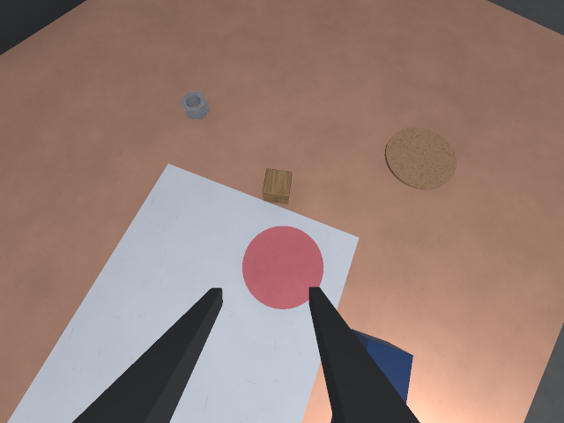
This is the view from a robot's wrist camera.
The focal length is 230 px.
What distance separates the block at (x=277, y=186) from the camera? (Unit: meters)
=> 0.27 meters
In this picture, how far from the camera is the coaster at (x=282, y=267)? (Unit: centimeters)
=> 27 centimeters
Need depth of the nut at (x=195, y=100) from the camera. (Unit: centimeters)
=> 33 centimeters
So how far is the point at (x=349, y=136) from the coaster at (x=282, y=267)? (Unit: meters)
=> 0.20 meters
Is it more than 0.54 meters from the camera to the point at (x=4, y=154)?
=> No
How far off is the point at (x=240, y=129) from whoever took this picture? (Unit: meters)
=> 0.33 meters
